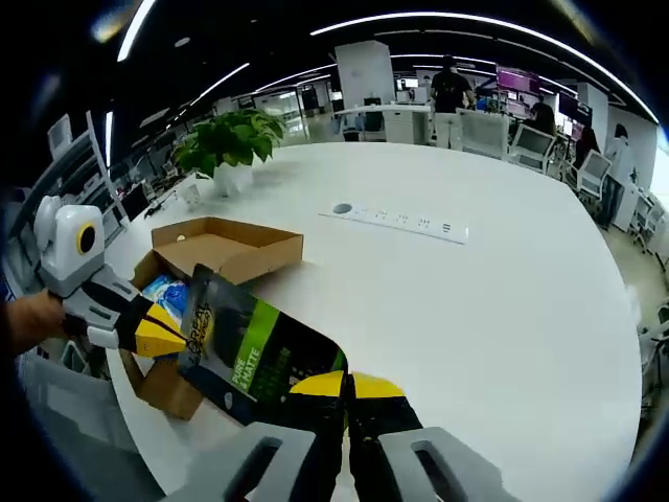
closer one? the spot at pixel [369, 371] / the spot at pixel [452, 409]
The spot at pixel [452, 409] is closest.
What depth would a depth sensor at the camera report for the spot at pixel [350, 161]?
Somewhere near 69.3 cm.
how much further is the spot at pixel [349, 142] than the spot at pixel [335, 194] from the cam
The spot at pixel [349, 142] is 40.5 cm farther back.
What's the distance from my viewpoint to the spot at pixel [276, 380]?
I'd estimate 13.5 cm.
